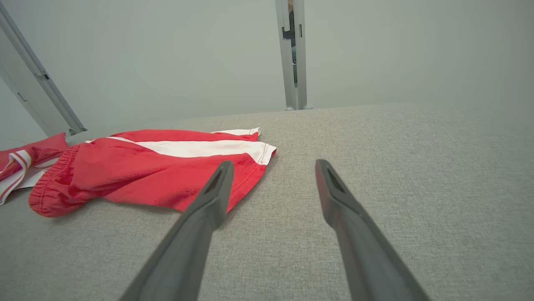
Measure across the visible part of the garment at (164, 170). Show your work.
Actual size ≈ 28.8 cm
Edges: (43, 175), (265, 167)
Apparent size = √((265 − 43)² + (175 − 167)²) = 222 px
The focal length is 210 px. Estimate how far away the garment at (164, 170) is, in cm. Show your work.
Distance from the camera = focal length × actual size / apparent size = 210 × 28.8 / 222 = 27.2 cm
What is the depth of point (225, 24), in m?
0.650
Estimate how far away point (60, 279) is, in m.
0.205
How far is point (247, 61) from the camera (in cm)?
70.7
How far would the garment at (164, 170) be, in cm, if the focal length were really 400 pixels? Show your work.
Distance from the camera = focal length × actual size / apparent size = 400 × 28.8 / 222 = 51.9 cm
